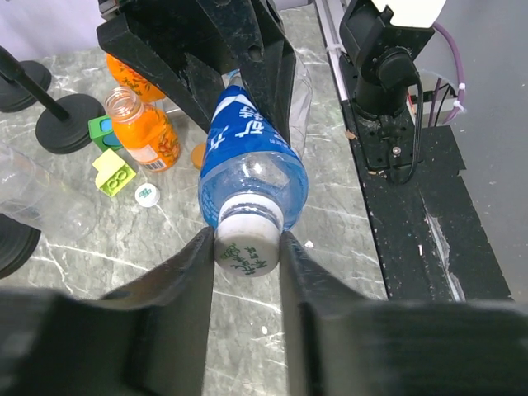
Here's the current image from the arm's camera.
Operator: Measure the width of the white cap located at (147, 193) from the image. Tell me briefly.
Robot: Measured across, the white cap located at (147, 193) comes to 1.2in.
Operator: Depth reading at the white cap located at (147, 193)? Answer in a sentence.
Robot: From where the picture was taken, the white cap located at (147, 193) is about 16.7in away.
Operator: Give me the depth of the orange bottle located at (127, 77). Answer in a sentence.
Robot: The distance from the camera to the orange bottle located at (127, 77) is 17.7in.
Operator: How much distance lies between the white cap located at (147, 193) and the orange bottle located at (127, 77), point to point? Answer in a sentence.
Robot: The distance separating the white cap located at (147, 193) and the orange bottle located at (127, 77) is roughly 6.7in.
